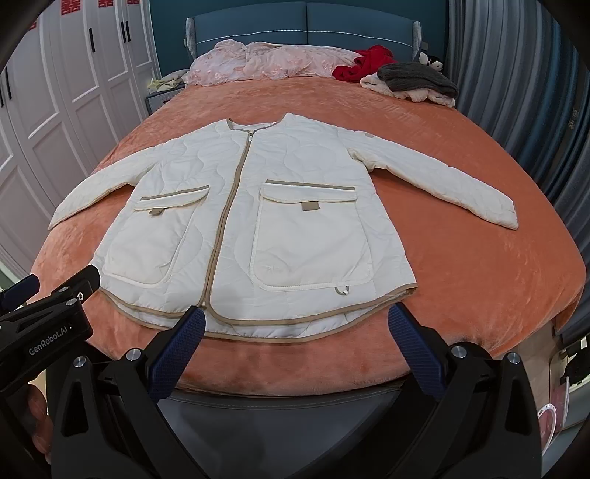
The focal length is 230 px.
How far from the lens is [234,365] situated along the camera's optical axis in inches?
9.04

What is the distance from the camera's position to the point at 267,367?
0.229 metres

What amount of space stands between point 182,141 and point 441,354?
2.200ft

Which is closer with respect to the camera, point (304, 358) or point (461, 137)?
point (304, 358)

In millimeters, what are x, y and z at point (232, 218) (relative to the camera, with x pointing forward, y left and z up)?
(342, 94, 33)

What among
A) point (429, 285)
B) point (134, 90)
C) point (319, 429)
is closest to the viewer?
point (319, 429)

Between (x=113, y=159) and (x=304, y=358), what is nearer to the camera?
(x=304, y=358)

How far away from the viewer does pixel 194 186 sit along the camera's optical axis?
0.405 metres

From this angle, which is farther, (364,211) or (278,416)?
(364,211)

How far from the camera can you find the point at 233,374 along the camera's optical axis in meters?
0.224

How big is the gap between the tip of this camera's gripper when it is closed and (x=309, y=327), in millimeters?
130

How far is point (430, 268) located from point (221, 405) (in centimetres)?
33.9

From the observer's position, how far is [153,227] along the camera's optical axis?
0.331 m

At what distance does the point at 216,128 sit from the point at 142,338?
562 millimetres

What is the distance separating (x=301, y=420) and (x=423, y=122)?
95.9cm

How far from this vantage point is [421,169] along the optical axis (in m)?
0.429

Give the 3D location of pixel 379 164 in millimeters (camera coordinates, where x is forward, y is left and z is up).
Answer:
(404, -168, 148)

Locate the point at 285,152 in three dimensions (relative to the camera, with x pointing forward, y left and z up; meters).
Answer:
(0.463, 0.018, 0.188)

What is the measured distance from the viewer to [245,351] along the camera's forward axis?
240 mm

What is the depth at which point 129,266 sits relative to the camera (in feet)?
0.916

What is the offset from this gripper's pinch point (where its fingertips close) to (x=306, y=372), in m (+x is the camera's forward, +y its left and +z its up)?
(0.097, -0.013, -0.113)

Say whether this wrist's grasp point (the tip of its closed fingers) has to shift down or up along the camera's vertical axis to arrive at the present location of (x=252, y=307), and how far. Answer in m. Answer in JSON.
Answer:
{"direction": "down", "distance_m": 0.040}

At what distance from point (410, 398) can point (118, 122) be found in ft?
6.611

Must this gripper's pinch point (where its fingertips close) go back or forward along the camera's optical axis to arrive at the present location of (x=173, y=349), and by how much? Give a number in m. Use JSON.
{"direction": "back", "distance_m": 0.050}

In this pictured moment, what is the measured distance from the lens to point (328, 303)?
9.94 inches

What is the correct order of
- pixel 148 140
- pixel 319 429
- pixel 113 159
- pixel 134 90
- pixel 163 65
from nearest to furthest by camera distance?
pixel 319 429 < pixel 113 159 < pixel 148 140 < pixel 134 90 < pixel 163 65

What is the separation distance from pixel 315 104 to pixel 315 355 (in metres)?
0.823
